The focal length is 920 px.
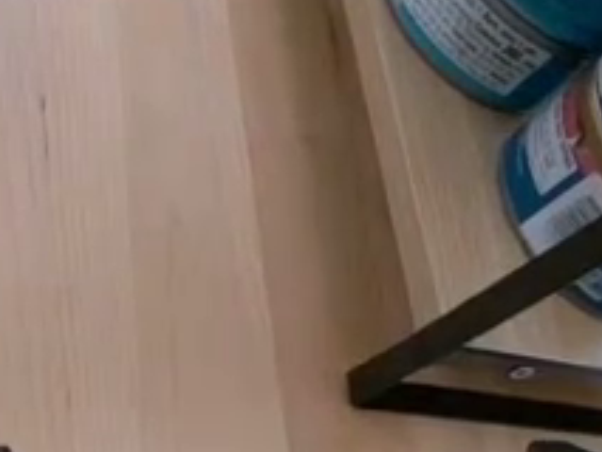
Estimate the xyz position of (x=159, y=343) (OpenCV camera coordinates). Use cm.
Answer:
(-4.1, 3.4, 26.1)

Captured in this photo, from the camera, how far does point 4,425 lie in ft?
0.73

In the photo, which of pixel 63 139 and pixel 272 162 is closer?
pixel 63 139

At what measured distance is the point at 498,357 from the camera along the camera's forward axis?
27.7 centimetres

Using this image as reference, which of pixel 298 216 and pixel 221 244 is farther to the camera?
pixel 298 216

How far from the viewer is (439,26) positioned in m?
0.32

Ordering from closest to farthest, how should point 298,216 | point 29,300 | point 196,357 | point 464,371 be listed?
point 29,300 < point 196,357 < point 464,371 < point 298,216

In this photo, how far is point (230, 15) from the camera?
0.36 metres

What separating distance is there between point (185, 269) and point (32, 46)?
0.09 metres

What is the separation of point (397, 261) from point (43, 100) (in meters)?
0.14

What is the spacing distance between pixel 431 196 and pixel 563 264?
0.07 metres

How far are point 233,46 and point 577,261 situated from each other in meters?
0.17

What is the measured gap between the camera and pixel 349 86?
375 mm

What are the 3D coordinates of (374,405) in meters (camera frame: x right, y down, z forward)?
(0.023, 0.057, 0.292)

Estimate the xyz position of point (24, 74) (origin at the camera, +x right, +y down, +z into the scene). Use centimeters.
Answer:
(-8.7, -4.7, 28.6)

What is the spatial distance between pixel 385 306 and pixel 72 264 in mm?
114

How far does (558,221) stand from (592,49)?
0.195 ft

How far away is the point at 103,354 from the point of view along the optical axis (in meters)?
0.25

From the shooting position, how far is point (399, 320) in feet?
1.05

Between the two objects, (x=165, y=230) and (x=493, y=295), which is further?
(x=165, y=230)

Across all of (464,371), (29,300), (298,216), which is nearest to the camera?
(29,300)

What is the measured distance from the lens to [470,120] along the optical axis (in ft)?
1.06

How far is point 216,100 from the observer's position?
0.33 m
